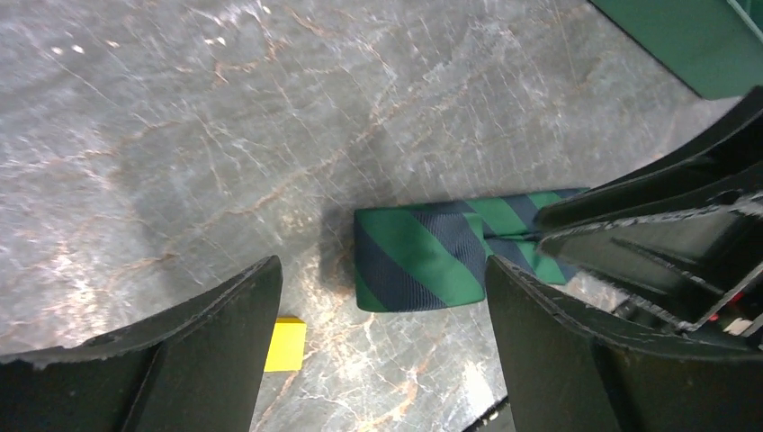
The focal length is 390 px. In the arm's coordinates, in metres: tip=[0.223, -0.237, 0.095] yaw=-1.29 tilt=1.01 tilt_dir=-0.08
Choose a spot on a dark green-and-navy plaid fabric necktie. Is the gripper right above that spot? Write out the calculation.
Dark green-and-navy plaid fabric necktie: pixel (425, 243)
Spot straight below the gripper: (311, 254)
Gap right in the image ≈ 0.041 m
Gap up in the image ≈ 0.007 m
Image right, in the arm's axes = (cos(yaw), sin(yaw)) = (cos(-1.29), sin(-1.29)) = (0.277, -0.961)
Image up, in the arm's axes = (-sin(yaw), cos(yaw)) = (0.961, 0.277)
Move = gap right · image right + gap up · image up = 0.041 · (0.277, -0.961) + 0.007 · (0.961, 0.277) = (0.018, -0.037) m
New position = tip + move = (0.223, -0.237) + (0.018, -0.037) = (0.241, -0.274) m
Distance to move = √(0.018² + (-0.037)²) = 0.041 m
Lined up (within 0.02 m)? 0.041 ≥ 0.02, so no
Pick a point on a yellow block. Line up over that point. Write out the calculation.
Yellow block: pixel (287, 342)
Spot straight below the gripper: (311, 254)
Gap right in the image ≈ -0.018 m
Gap up in the image ≈ -0.045 m
Image right, in the arm's axes = (cos(yaw), sin(yaw)) = (cos(-1.29), sin(-1.29)) = (0.277, -0.961)
Image up, in the arm's axes = (-sin(yaw), cos(yaw)) = (0.961, 0.277)
Move = gap right · image right + gap up · image up = -0.018 · (0.277, -0.961) + (-0.045) · (0.961, 0.277) = (-0.048, 0.005) m
New position = tip + move = (0.223, -0.237) + (-0.048, 0.005) = (0.175, -0.232) m
Distance to move = √((-0.048)² + 0.005²) = 0.048 m
Lined up to begin with (within 0.02 m)? 0.048 ≥ 0.02, so no
